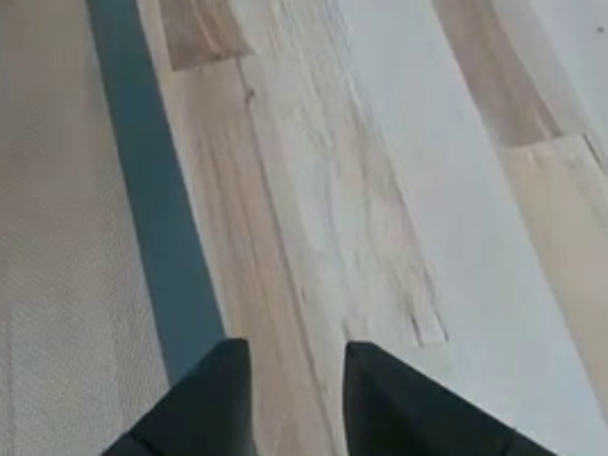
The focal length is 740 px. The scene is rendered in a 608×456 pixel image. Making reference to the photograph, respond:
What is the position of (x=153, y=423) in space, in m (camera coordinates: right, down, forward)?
(-0.016, 0.020, 0.075)

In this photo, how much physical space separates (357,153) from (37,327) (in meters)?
0.155

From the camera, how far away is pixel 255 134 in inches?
13.04

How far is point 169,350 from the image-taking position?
0.286 m

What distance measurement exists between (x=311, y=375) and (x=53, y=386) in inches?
4.02

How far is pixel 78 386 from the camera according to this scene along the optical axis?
0.280 m

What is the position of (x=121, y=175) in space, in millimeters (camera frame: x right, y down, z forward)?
(-83, -23, 326)

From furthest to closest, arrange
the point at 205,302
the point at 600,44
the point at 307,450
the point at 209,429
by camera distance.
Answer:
the point at 600,44 > the point at 205,302 > the point at 307,450 > the point at 209,429

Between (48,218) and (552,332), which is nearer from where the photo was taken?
(552,332)

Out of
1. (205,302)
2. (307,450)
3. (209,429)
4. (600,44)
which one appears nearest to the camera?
(209,429)

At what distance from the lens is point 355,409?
0.318ft

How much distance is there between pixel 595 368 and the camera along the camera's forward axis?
0.902 feet

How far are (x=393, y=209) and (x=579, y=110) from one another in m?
0.092

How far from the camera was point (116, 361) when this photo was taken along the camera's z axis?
285 mm

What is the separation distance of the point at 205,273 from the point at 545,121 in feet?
0.521

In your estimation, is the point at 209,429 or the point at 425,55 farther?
the point at 425,55

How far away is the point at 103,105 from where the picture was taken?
345mm

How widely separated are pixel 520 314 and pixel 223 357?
21.0 cm

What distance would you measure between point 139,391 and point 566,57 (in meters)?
0.235

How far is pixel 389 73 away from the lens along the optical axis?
343mm

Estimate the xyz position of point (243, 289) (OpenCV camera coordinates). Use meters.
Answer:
(-0.025, 0.025, 0.296)

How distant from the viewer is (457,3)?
1.179ft
